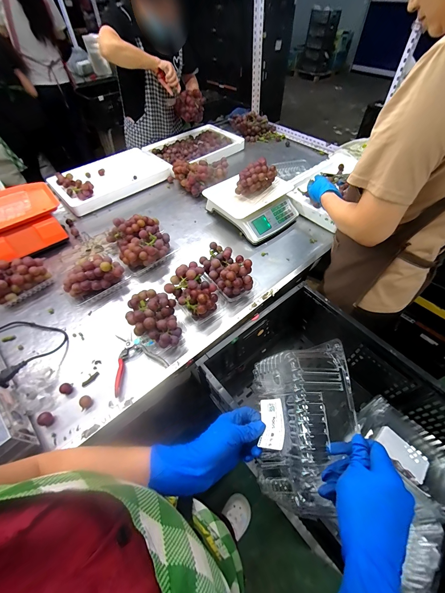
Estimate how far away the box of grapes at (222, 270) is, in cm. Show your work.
Endpoints: (201, 257), (250, 291)
Actual size ≈ 17.3 cm
Size in pixels = sqrt((250 - 201)^2 + (291 - 257)^2) = 60 px
Focal length ≈ 250 px
Depth = focal length * actual size / size in pixels = 250 * 17.3 / 60 = 72.1 cm
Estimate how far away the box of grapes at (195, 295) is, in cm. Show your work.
Endpoints: (175, 269), (217, 310)
Actual size ≈ 16.0 cm
Size in pixels = sqrt((217 - 175)^2 + (310 - 269)^2) = 59 px
Depth = focal length * actual size / size in pixels = 250 * 16.0 / 59 = 67.8 cm
